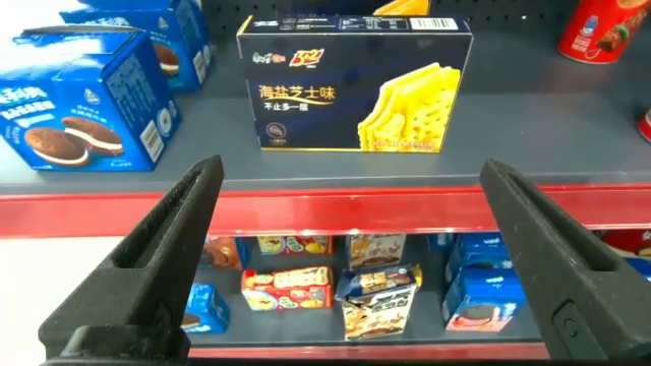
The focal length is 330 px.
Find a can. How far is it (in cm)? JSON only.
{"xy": [606, 20], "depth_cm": 35.6}
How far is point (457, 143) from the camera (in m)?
0.294
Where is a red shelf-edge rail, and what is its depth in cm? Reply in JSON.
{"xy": [441, 208], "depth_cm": 27.1}
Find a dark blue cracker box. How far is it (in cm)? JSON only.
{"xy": [92, 116], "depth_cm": 24.7}
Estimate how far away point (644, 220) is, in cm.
28.1
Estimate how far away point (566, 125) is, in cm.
31.1
